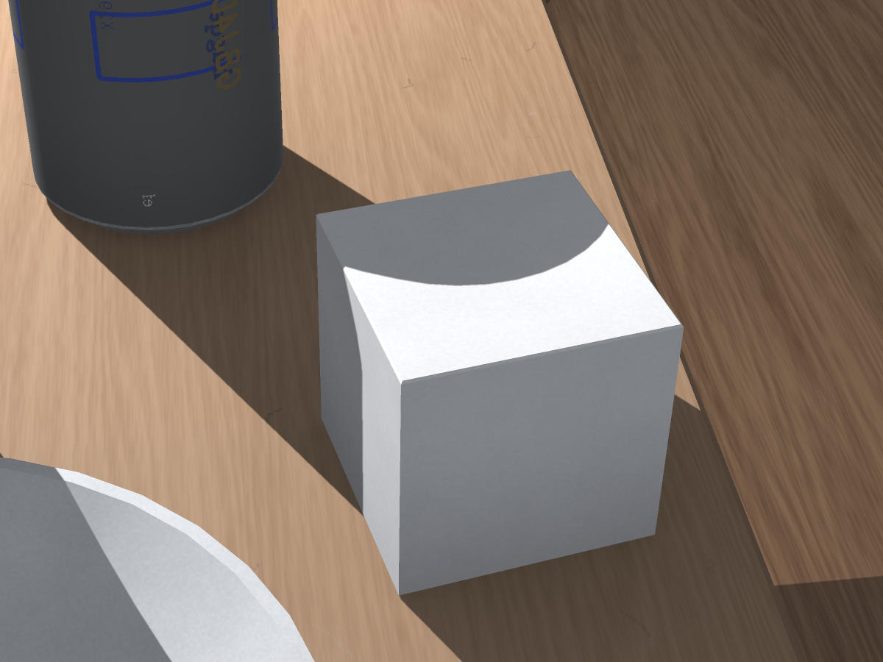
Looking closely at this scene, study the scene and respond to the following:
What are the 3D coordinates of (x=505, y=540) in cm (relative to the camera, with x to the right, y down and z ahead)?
(1.3, 4.2, 35.1)

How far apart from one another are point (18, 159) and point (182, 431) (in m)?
0.122

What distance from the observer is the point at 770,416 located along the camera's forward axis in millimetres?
1839

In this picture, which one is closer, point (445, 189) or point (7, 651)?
point (7, 651)

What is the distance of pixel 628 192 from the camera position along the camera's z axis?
85.18 inches

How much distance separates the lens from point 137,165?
0.429 meters

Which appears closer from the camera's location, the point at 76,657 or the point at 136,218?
the point at 76,657

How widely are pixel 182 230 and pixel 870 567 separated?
133.6 centimetres

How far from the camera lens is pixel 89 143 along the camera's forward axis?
427 millimetres

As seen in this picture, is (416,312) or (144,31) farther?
(144,31)

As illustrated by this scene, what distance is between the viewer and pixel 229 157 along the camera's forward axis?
43.7 centimetres

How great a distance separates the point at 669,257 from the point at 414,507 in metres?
1.746

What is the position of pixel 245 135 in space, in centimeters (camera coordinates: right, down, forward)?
(-4.9, -4.9, 43.8)

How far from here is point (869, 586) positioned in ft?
5.416

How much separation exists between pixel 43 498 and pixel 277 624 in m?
0.059

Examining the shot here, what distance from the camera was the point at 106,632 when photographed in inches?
12.90

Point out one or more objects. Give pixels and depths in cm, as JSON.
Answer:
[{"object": "block", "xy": [493, 376], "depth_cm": 32.3}]

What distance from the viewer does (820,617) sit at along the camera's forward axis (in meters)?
1.619
